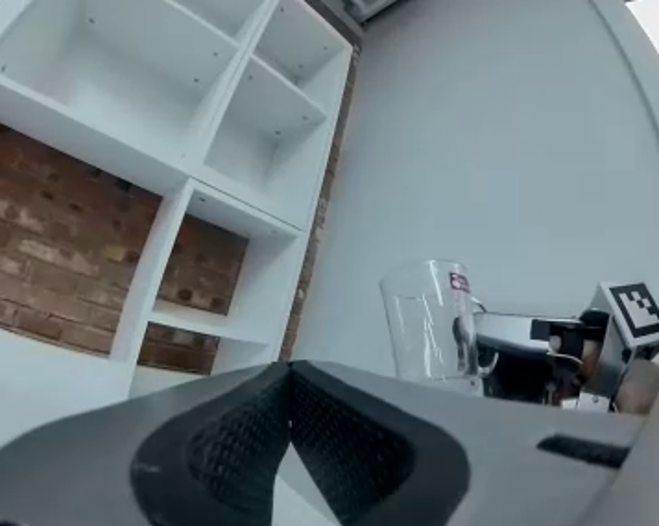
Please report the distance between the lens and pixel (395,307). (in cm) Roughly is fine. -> 25 cm
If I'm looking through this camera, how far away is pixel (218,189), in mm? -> 483 mm
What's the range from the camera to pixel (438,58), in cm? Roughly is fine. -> 97 cm
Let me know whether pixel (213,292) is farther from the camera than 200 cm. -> nope
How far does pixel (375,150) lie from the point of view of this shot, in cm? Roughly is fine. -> 106 cm
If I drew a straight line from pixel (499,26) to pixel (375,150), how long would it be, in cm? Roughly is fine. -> 74 cm
